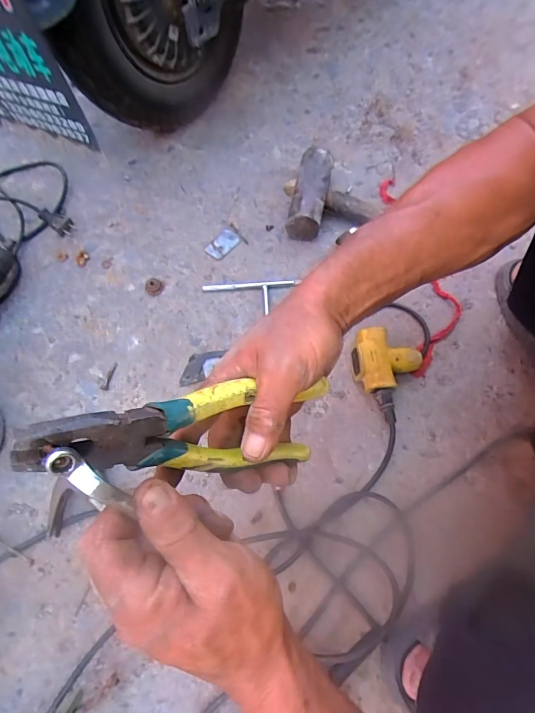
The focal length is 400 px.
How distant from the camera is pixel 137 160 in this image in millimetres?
684

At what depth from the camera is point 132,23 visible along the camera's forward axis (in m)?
0.539

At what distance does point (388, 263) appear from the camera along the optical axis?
0.982 ft

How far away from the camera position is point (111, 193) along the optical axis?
0.667 metres

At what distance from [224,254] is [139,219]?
0.155 meters

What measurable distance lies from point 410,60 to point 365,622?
1.003 m

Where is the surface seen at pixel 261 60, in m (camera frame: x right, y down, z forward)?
(-0.011, -0.577, 0.788)

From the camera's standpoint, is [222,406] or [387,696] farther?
[387,696]

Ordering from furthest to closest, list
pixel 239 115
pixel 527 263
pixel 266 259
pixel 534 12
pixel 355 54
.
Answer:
pixel 534 12, pixel 355 54, pixel 239 115, pixel 266 259, pixel 527 263

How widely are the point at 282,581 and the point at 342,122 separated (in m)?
0.757

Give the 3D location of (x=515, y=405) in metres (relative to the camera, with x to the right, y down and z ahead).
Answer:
(0.335, 0.066, 0.547)

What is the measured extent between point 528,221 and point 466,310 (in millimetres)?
284

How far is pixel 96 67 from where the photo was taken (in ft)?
1.724

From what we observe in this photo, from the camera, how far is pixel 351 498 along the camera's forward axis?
0.492m

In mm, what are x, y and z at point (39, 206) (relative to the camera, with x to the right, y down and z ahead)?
(-361, -237, 640)

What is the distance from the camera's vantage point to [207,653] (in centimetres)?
19.2

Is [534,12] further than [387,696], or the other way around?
[534,12]

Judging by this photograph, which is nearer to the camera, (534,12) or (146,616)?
(146,616)

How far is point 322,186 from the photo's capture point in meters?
0.610

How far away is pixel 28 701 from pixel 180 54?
0.845 metres

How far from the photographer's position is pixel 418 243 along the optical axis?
0.303 metres

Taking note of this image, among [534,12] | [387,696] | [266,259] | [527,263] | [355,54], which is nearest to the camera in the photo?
[387,696]

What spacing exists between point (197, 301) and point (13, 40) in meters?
0.351
